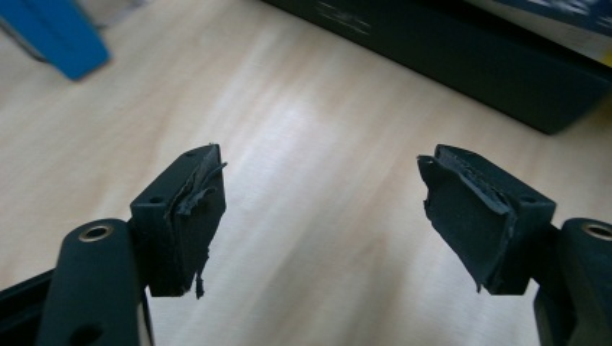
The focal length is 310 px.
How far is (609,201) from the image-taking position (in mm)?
130

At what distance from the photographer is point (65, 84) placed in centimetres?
18.9

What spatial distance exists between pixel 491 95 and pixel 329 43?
0.093 meters

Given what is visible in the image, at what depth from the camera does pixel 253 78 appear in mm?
178

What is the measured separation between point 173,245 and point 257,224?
0.219 feet

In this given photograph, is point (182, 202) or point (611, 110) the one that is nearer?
point (182, 202)

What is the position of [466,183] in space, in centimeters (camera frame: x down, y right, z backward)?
(0.3, 4.1, -8.0)

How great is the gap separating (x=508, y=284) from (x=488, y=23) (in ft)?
0.357

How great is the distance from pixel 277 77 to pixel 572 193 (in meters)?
0.151

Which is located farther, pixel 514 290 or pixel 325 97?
pixel 325 97

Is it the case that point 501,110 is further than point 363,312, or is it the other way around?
point 501,110

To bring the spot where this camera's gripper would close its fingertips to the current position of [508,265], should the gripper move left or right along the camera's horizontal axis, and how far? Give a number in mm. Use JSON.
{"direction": "right", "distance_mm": 42}

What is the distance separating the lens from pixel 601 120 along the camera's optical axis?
5.81 inches

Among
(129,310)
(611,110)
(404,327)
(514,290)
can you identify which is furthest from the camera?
(611,110)

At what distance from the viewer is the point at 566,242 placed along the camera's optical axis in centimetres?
6.3

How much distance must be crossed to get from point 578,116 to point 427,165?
8.4cm

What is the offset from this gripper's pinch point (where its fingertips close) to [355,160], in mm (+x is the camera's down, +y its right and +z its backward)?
(-1, 19, -41)

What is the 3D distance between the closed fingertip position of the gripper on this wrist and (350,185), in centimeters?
4.0

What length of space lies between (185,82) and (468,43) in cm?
14.8

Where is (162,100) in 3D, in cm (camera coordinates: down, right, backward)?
(-4.1, -8.1, -17.7)

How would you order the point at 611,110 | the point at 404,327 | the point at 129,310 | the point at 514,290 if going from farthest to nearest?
the point at 611,110, the point at 404,327, the point at 514,290, the point at 129,310

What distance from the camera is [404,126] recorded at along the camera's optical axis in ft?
0.509

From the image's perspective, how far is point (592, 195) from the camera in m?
0.131

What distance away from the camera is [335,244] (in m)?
0.131

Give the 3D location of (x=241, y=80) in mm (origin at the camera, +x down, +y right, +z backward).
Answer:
(-53, -37, -179)

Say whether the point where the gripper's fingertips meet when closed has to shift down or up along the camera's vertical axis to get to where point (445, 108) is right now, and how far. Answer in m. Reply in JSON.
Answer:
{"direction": "up", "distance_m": 0.028}

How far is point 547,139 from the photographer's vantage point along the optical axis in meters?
0.145
